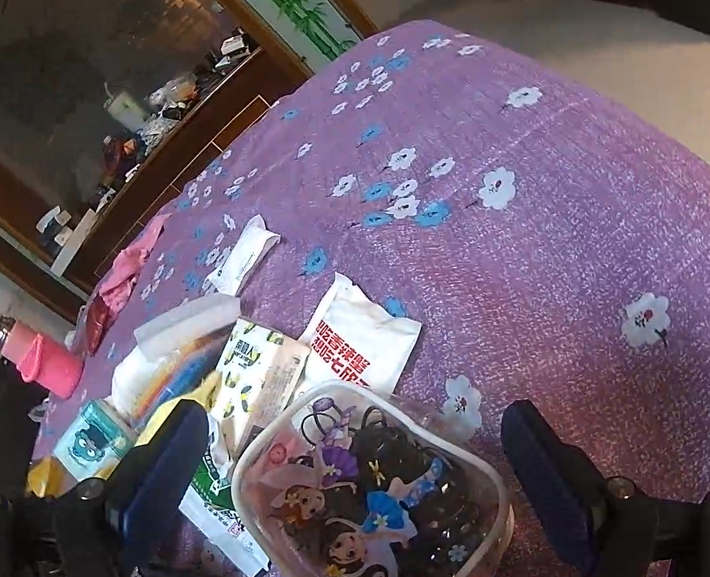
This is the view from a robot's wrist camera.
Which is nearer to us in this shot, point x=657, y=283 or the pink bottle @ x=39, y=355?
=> Point x=657, y=283 is nearer.
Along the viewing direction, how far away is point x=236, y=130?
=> I'd say 111.9 cm.
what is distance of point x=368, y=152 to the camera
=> About 31.3 cm from the camera.
